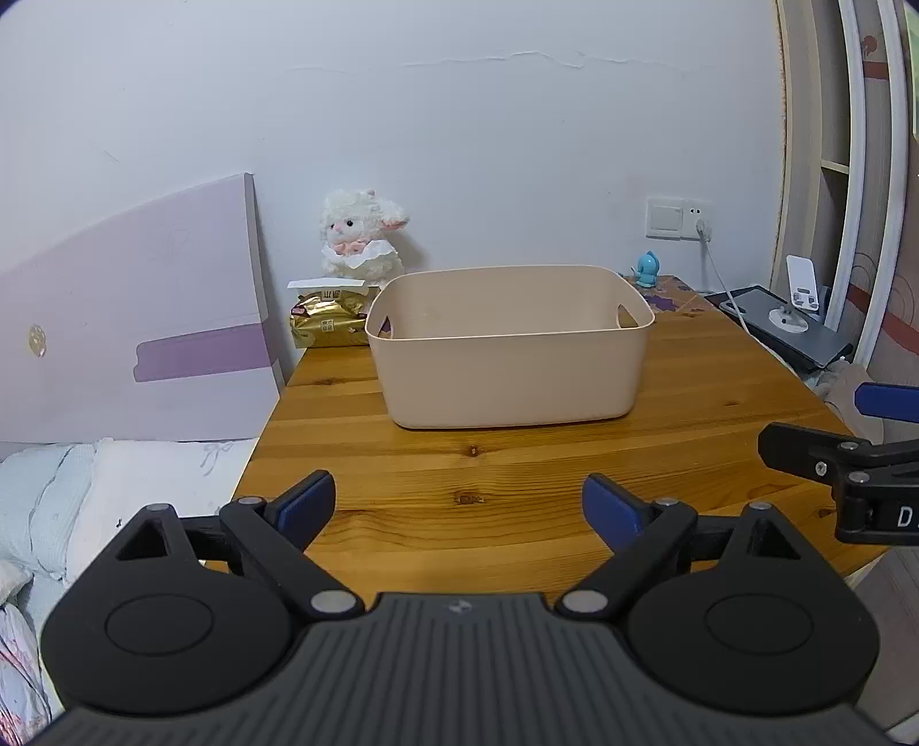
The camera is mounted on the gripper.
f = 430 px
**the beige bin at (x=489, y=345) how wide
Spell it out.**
two hundred sixty-five millimetres

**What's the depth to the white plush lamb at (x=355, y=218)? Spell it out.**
six hundred seventy-six millimetres

